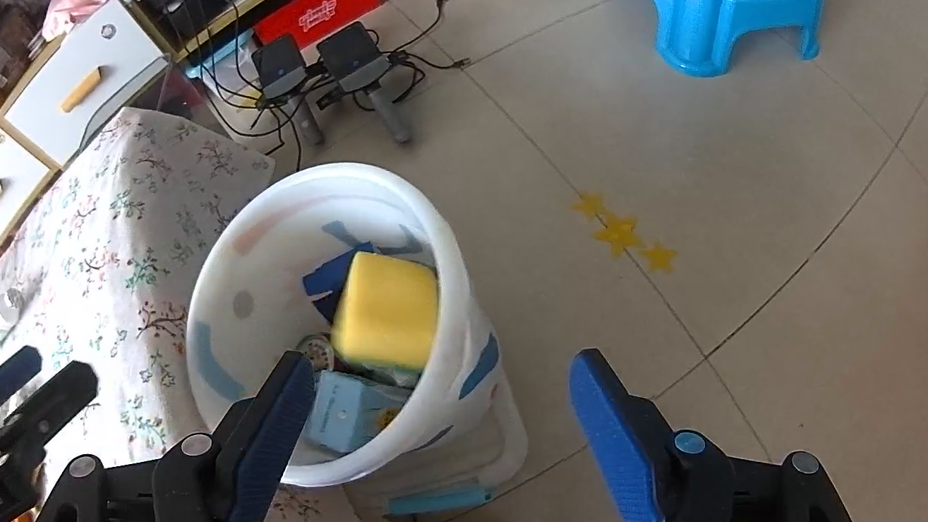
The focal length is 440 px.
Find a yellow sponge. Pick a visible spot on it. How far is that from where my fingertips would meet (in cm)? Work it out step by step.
Where the fingertips would meet: at (446, 364), depth ≈ 12.9 cm
Yellow sponge: at (387, 309), depth ≈ 27.5 cm
Forward = object depth - fingertip depth = 27.5 - 12.9 = 14.6 cm
Right of the fingertips ≈ -3.6 cm
Down from the fingertips ≈ 0.5 cm
Total distance = sqrt(forward^2 + right^2 + down^2) = sqrt(14.6^2 + (-3.6)^2 + 0.5^2) = 15.0 cm
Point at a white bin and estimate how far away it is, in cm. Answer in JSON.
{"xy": [250, 309], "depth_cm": 29.5}
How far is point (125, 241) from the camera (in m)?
0.287
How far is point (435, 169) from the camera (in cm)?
64.1
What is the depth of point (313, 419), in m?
0.262
